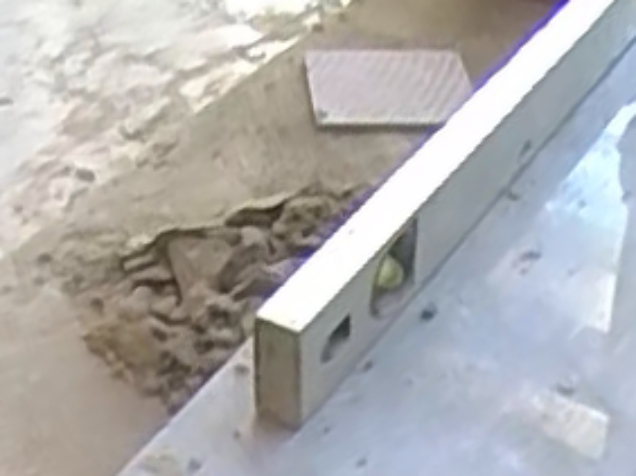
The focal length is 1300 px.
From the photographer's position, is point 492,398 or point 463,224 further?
point 463,224

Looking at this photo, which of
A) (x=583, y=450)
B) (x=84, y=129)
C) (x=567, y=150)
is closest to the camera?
(x=583, y=450)

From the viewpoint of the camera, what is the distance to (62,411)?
0.83 metres

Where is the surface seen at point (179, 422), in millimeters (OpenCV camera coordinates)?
(-54, 72, 518)

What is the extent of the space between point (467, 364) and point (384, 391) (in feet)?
0.13

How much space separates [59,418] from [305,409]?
0.36 meters

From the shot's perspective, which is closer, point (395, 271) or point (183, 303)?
point (395, 271)

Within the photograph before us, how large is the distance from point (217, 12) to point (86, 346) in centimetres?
83.0

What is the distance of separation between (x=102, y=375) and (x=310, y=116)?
0.34 m

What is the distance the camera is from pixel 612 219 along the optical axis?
630 mm

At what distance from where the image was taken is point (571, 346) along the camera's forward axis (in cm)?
55.8

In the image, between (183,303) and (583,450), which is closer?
(583,450)

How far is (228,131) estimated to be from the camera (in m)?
1.08

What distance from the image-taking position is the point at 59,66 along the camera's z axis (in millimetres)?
1471

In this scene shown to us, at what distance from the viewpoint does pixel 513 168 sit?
647 mm

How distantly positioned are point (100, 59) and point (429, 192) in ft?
3.31

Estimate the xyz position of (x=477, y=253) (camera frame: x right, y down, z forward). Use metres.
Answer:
(0.075, 0.007, 0.618)

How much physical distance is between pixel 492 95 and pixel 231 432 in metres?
0.21

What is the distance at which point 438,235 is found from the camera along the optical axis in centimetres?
58.8

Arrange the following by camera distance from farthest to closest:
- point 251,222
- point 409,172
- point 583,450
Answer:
point 251,222 → point 409,172 → point 583,450

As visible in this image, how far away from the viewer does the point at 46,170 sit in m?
1.33

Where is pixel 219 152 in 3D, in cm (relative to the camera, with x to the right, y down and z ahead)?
(-8.0, -7.0, 105.5)

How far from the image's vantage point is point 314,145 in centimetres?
108.3
